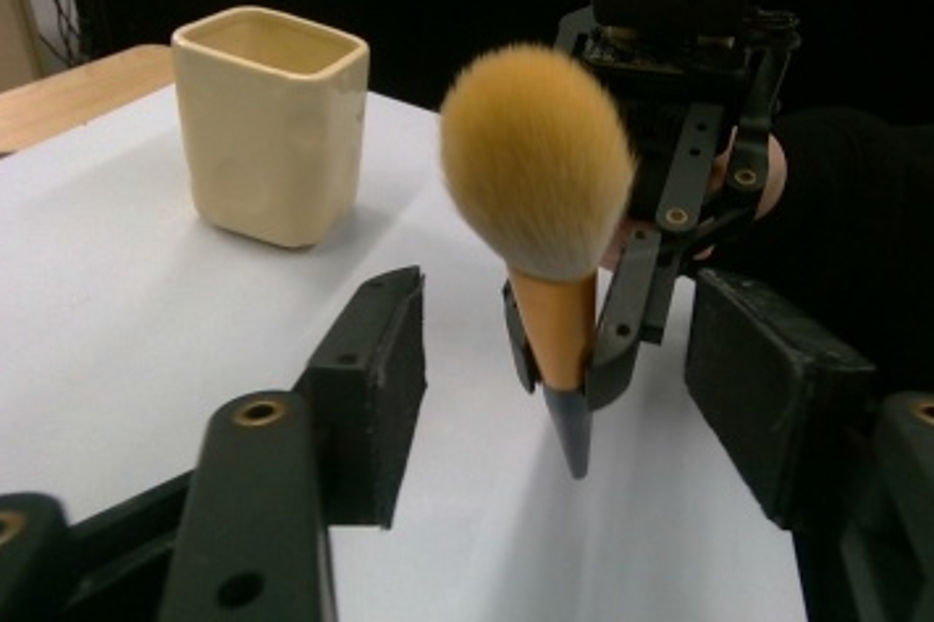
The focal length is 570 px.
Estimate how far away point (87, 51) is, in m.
1.274
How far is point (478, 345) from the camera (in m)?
0.327
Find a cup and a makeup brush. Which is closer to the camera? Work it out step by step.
Cup: pixel (271, 72), depth ≈ 27.5 cm
Makeup brush: pixel (536, 161), depth ≈ 6.4 cm
Depths: 6.4 < 27.5
Closer to the camera: makeup brush
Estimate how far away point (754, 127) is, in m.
0.154
